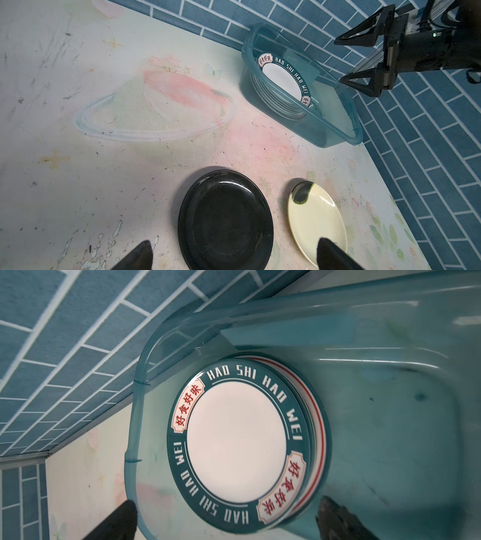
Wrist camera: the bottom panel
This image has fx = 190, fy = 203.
Distance from the claw tips to the glossy white top plate at (235,440) is estimated at 13.1 centimetres.
